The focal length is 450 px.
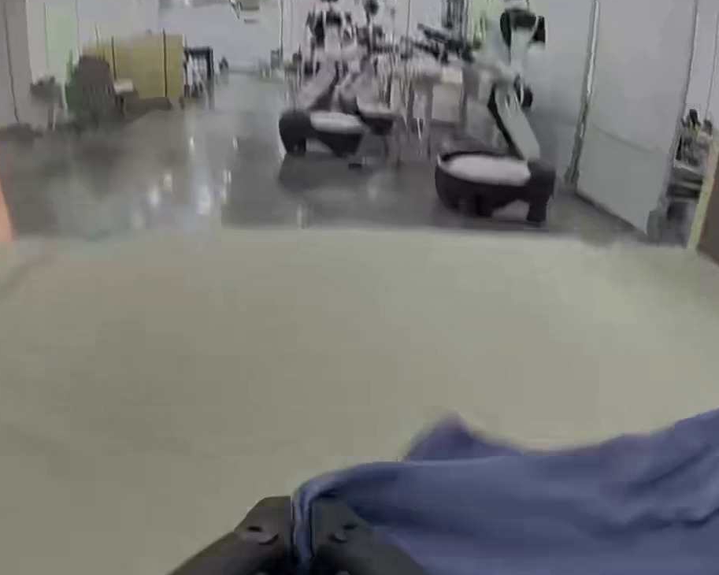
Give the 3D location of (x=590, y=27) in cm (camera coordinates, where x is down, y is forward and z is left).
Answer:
(-199.5, 283.5, -183.9)

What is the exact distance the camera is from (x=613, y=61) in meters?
2.692

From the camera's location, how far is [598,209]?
121.78 inches

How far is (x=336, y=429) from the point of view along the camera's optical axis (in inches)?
18.83

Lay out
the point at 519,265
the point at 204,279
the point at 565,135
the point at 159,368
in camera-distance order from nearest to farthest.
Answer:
the point at 159,368
the point at 204,279
the point at 519,265
the point at 565,135

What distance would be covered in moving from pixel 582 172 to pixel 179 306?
342.9 centimetres

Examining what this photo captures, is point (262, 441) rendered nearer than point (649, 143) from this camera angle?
Yes

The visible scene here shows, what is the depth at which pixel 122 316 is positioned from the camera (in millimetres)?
631

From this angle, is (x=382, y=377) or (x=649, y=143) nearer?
(x=382, y=377)

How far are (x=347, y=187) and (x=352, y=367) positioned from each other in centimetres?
259.3

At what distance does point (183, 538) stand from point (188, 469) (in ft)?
0.270

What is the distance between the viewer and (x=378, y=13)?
14.358 ft

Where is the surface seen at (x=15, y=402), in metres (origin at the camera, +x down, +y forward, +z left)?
(0.144, 0.435, 0.428)

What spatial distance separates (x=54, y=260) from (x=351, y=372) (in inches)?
26.50

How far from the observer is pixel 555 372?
0.606m

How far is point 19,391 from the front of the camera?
453 mm

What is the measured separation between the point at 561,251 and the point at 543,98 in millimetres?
3198

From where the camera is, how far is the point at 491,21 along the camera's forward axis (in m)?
2.257

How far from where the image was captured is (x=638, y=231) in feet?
8.847

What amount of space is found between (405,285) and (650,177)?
8.610 feet

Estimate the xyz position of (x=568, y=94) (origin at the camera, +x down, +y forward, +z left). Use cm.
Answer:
(-156.6, 324.5, -174.8)

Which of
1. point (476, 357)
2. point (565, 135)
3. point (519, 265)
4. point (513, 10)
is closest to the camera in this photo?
point (476, 357)

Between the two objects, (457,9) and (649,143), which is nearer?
(649,143)
